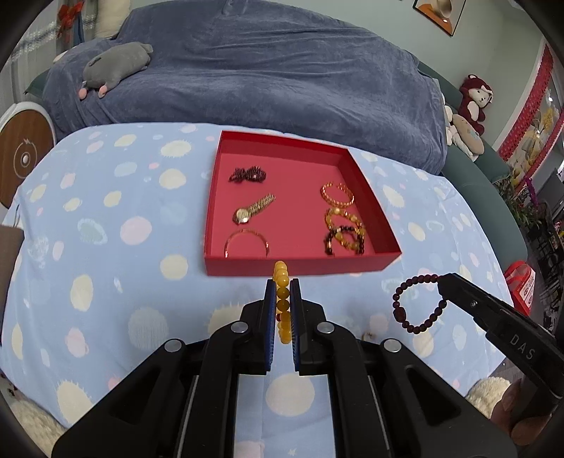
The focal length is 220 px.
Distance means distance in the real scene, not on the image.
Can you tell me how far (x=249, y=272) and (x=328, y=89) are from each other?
110.6 centimetres

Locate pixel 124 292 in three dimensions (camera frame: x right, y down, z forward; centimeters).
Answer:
(-17.8, 7.1, 18.9)

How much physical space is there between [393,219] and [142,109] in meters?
0.96

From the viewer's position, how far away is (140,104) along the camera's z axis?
0.64 meters

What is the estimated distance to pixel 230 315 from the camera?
8.29 inches

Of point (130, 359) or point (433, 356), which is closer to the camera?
point (130, 359)

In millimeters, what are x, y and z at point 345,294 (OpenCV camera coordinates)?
(79, 82, 256)

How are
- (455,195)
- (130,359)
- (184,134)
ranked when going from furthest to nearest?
(455,195) → (184,134) → (130,359)

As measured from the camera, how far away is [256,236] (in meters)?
0.28

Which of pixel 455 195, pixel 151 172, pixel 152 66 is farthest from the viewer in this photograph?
pixel 152 66

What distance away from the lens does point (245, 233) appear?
27.8 centimetres

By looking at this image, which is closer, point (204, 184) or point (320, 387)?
point (320, 387)

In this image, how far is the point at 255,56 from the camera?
0.88 metres

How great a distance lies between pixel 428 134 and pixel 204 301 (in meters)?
1.41

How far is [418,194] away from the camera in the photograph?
0.46 meters

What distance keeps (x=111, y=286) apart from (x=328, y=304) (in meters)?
0.26

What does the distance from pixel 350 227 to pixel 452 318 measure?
0.25 m

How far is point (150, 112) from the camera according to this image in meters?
0.67

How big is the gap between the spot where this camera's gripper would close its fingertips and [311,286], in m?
0.13

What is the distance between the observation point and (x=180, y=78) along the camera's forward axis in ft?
2.40

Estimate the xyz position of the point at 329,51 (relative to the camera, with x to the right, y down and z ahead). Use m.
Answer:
(0.274, -1.031, 0.923)

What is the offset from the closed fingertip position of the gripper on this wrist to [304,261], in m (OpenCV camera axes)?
(0.023, -0.001, 0.095)

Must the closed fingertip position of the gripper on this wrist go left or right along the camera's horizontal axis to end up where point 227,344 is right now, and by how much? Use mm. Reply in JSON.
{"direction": "left", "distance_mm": 18}

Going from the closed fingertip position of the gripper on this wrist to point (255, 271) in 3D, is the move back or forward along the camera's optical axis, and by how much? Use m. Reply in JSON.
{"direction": "forward", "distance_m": 0.100}

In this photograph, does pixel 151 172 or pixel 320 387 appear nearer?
pixel 320 387

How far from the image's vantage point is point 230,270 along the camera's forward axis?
223mm

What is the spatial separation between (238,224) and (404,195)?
381mm
